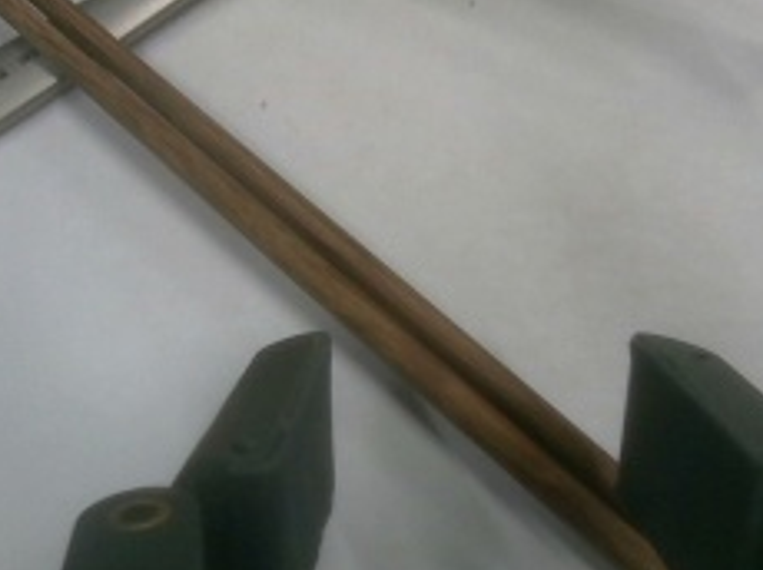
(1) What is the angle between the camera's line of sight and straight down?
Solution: About 21 degrees.
